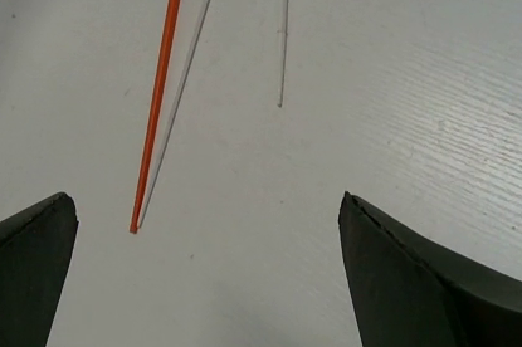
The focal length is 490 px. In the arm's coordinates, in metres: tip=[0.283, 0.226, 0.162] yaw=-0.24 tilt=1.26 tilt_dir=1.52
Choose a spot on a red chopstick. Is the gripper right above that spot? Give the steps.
Red chopstick: at (172, 5)
Spot straight below the gripper: (353, 255)
Gap right in the image ≈ -0.123 m
Gap up in the image ≈ 0.194 m
Image right, in the arm's axes = (cos(yaw), sin(yaw)) = (cos(-0.24), sin(-0.24)) = (0.971, -0.238)
Image up, in the arm's axes = (-sin(yaw), cos(yaw)) = (0.238, 0.971)
Move = gap right × image right + gap up × image up = -0.123 × (0.971, -0.238) + 0.194 × (0.238, 0.971) = (-0.073, 0.218) m
Target = tip + move = (0.283, 0.226) + (-0.073, 0.218) = (0.210, 0.444) m
Distance to move = √((-0.073)² + 0.218²) = 0.230 m
Lined up (within 0.02 m)? 0.230 ≥ 0.02, so no
